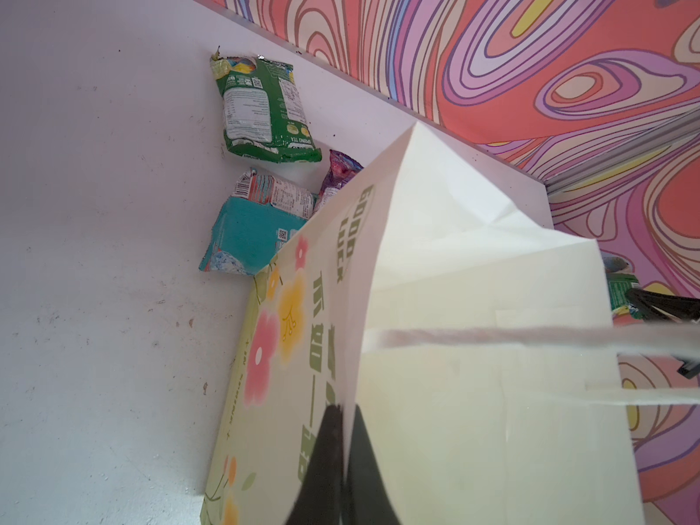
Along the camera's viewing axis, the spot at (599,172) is 77 cm out.
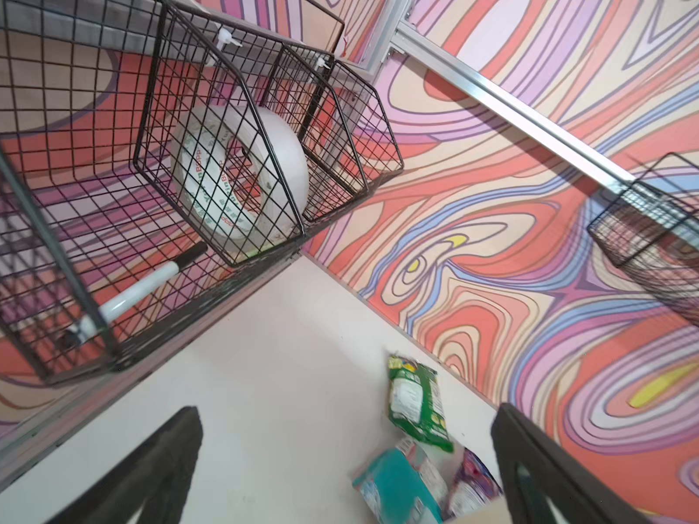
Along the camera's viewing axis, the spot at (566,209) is 52 cm out.
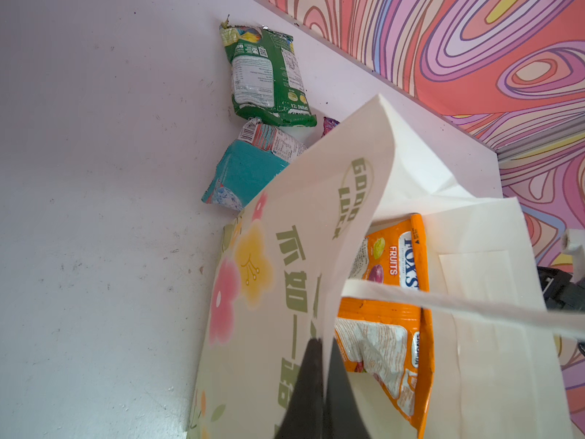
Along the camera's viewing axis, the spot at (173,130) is 31 cm out.
